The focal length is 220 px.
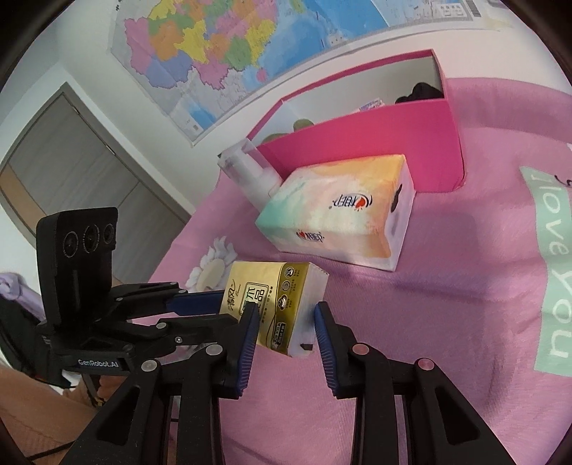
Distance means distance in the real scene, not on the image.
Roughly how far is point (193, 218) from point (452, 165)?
55.8 centimetres

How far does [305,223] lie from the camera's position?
0.164 meters

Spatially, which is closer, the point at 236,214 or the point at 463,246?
the point at 463,246

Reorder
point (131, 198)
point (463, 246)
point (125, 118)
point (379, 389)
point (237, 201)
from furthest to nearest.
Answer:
point (131, 198) > point (125, 118) > point (237, 201) > point (463, 246) > point (379, 389)

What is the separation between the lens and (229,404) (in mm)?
158

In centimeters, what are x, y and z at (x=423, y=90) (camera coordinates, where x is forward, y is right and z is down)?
(16.4, 15.4, -18.3)

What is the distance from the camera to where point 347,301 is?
0.162 m

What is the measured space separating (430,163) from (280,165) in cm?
16.2

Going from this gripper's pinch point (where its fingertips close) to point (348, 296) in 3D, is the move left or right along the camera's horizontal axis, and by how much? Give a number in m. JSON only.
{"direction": "right", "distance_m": 0.046}

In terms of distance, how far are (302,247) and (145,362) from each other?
15.5 centimetres

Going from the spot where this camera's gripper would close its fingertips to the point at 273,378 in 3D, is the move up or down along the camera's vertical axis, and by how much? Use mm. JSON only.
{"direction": "down", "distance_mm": 65}

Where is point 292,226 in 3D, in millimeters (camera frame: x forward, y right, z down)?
(175, 4, -20)

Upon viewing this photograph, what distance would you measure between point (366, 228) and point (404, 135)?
8.5cm

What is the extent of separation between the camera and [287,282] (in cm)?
11.9

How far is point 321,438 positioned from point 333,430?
0.010 metres

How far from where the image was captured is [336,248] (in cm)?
16.5

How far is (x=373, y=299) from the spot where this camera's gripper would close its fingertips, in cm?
6.5

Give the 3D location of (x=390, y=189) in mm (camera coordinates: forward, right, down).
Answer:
(135, 70, -43)

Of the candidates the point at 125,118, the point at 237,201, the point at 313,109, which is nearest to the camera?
the point at 313,109

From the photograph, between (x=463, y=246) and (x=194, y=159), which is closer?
(x=463, y=246)

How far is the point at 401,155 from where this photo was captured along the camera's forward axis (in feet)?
0.492

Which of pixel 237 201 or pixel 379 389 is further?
pixel 237 201

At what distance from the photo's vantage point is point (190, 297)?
0.161 metres

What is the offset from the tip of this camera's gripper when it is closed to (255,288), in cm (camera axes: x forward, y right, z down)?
(0.4, -2.1, -1.4)

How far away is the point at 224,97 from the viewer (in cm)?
43.9

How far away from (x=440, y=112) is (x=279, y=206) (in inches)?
6.10

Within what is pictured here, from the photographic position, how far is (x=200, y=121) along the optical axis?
57.0cm
